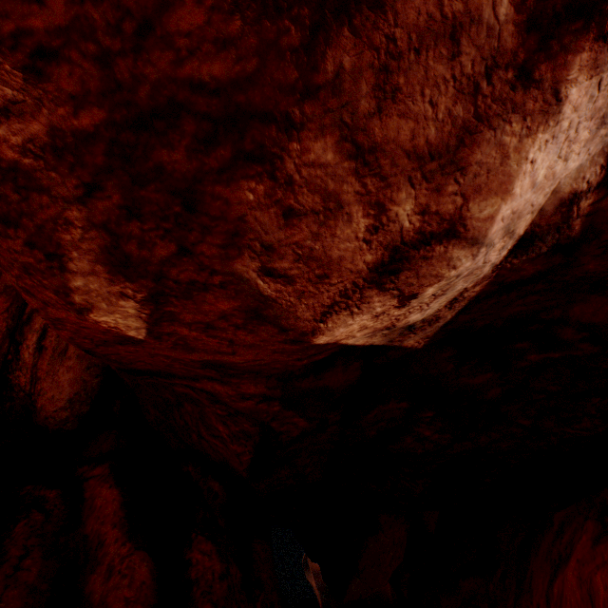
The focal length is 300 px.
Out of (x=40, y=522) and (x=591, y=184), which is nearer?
(x=591, y=184)

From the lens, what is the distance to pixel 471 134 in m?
1.85

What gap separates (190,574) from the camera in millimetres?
4340

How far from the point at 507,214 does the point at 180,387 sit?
181 inches

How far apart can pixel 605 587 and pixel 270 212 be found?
443 centimetres

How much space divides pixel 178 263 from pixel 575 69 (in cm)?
276

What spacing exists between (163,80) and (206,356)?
249cm

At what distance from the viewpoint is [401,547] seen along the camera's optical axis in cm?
1034

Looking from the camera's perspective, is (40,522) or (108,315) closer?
(108,315)

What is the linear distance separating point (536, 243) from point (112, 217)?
3604mm

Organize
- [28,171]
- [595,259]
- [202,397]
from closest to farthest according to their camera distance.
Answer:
[28,171] < [595,259] < [202,397]

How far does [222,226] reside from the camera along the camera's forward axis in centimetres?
211

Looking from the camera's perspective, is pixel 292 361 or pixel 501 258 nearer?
pixel 501 258

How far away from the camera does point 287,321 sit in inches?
106

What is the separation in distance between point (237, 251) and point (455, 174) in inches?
61.5

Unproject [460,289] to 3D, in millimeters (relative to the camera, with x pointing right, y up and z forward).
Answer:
(1564, 147, 3043)

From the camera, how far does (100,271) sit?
7.82 ft

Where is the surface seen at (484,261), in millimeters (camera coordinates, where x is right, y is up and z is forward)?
(1566, 368, 2645)

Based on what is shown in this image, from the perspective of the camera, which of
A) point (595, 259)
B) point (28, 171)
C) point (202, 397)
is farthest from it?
point (202, 397)

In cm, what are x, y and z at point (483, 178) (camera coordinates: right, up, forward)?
(120, 84, 204)

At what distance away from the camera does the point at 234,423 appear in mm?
4527

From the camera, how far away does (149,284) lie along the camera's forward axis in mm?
2496

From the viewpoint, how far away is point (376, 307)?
2730mm
